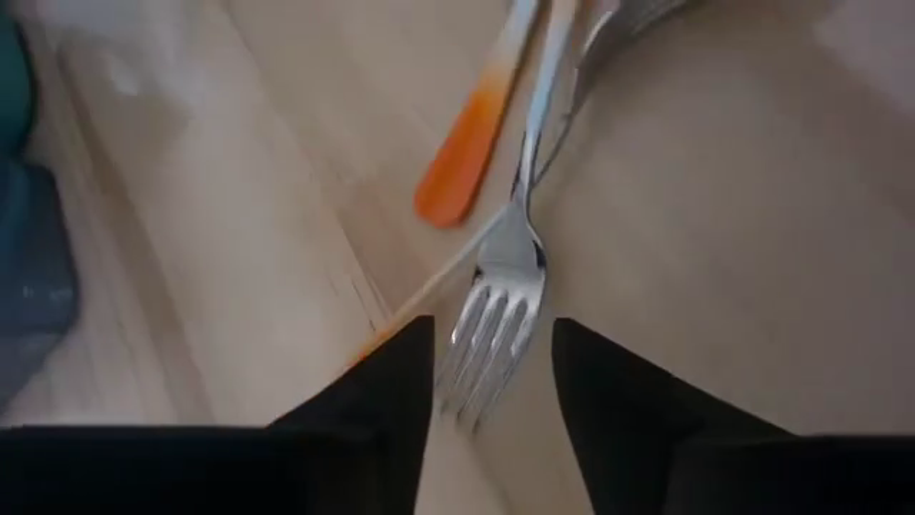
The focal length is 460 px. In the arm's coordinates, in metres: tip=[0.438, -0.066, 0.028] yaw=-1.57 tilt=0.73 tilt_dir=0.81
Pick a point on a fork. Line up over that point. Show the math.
Fork: pixel (499, 292)
Spot straight below the gripper: (552, 338)
Offset right in the picture: about -0.014 m
Offset up in the picture: about 0.013 m
Picture right, in the arm's axes = (cos(yaw), sin(yaw)) = (cos(-1.57), sin(-1.57)) = (0.001, -1.000)
Picture up, in the arm's axes = (-sin(yaw), cos(yaw)) = (1.000, 0.001)
Move = offset right * picture right + offset up * picture up = -0.014 * (0.001, -1.000) + 0.013 * (1.000, 0.001) = (0.013, 0.014) m
New position = tip + move = (0.438, -0.066) + (0.013, 0.014) = (0.451, -0.052) m
Length of the move = sqrt(0.013^2 + 0.014^2) = 0.019 m
Lined up to begin with (within 0.02 m)? 0.019 < 0.02, so yes
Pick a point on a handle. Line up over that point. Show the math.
Handle: pixel (465, 136)
Spot straight below the gripper: (552, 338)
Offset right in the picture: about -0.025 m
Offset up in the picture: about 0.064 m
Picture right, in the arm's axes = (cos(yaw), sin(yaw)) = (cos(-1.57), sin(-1.57)) = (0.001, -1.000)
Picture up, in the arm's axes = (-sin(yaw), cos(yaw)) = (1.000, 0.001)
Move = offset right * picture right + offset up * picture up = -0.025 * (0.001, -1.000) + 0.064 * (1.000, 0.001) = (0.064, 0.025) m
New position = tip + move = (0.438, -0.066) + (0.064, 0.025) = (0.502, -0.041) m
Length of the move = sqrt(0.064^2 + 0.025^2) = 0.069 m
Lined up to begin with (within 0.02 m)? 0.069 >= 0.02, so no
